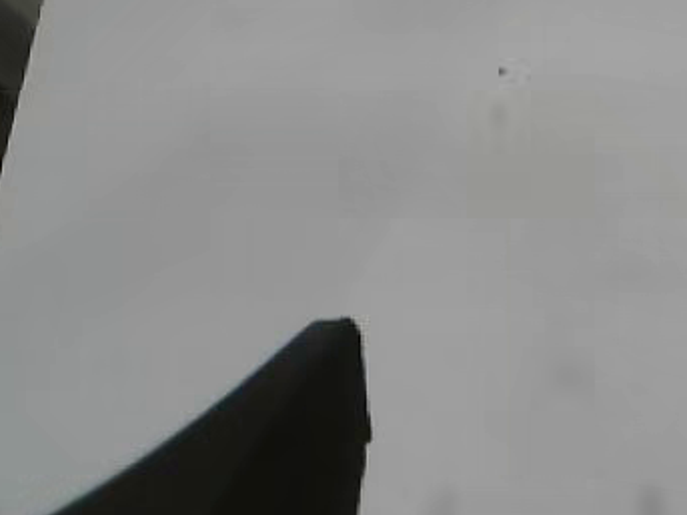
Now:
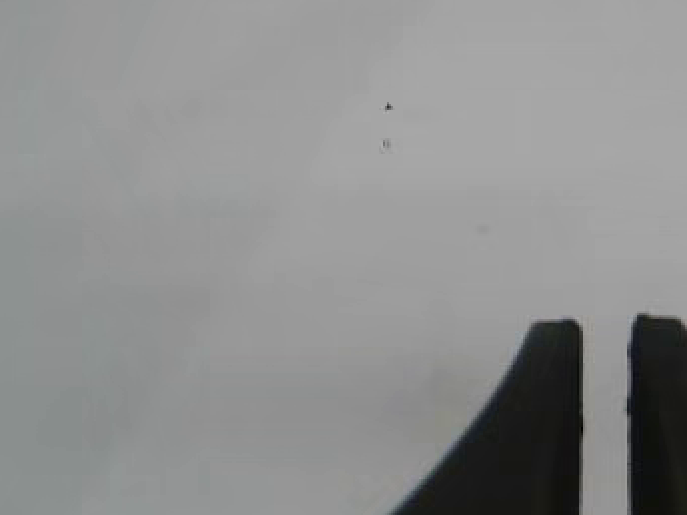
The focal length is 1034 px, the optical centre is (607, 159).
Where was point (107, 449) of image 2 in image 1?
hidden
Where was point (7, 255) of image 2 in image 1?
[150, 222]
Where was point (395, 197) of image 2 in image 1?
[519, 174]
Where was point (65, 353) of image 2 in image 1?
[211, 327]
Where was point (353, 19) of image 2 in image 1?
out of view
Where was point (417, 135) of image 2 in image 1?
[541, 105]
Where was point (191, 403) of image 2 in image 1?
hidden
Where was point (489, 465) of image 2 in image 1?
on the gripper
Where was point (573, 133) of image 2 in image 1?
out of view
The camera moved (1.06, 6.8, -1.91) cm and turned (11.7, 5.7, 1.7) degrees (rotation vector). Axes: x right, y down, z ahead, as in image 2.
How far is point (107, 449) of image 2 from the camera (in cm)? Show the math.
Same point in image 1: hidden, so can't triangulate
Estimated depth ≈ 32.3 cm
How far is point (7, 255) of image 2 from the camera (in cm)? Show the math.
Same point in image 1: (150, 222)
Lens distortion: small
Without the rotation = (150, 222) rotated by (-11.7, -5.7, -1.7) degrees = (6, 466)
Parallax in y = 466 - 255 = 211 px
Pixels from centre = 466 - 159 = 307 px
Depth = (focal length × move down - pixels from centre × move ahead) / parallax = (1034 × 6.8 - 307 × (-1.91)) / 211 = (7031.2 - (-586.37)) / 211 = 7617.57 / 211 = 36.1 cm
